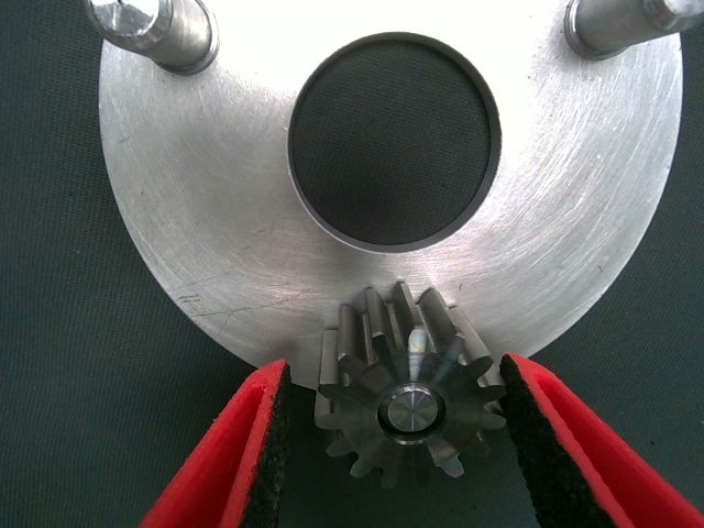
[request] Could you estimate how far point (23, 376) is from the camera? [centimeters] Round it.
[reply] 12cm
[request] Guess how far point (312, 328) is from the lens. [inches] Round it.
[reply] 5in
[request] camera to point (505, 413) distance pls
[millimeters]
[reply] 93mm
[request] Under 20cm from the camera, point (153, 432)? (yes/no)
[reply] yes
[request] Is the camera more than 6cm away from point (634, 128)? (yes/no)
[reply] yes
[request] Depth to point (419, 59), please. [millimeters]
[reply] 99mm
